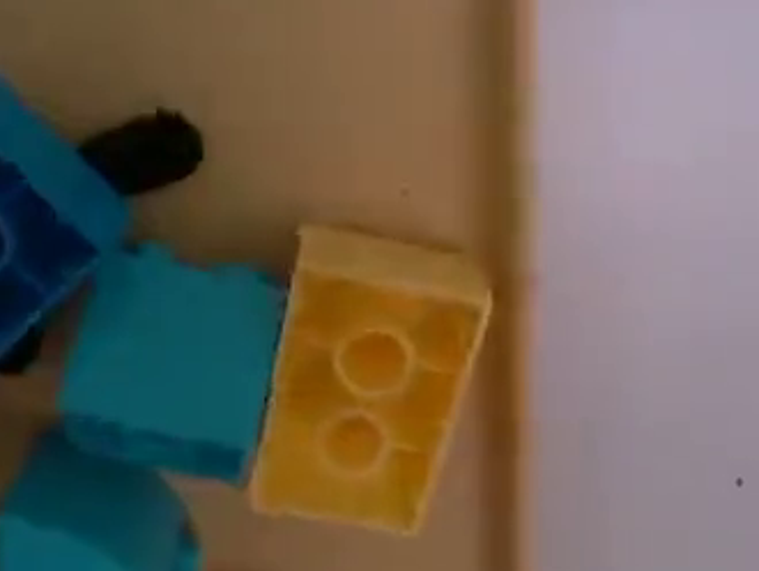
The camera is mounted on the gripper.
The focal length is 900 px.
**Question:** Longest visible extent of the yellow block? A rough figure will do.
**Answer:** 5 centimeters

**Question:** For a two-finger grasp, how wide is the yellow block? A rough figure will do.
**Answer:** 3 centimeters

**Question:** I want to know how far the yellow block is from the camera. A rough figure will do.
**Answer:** 15 centimeters

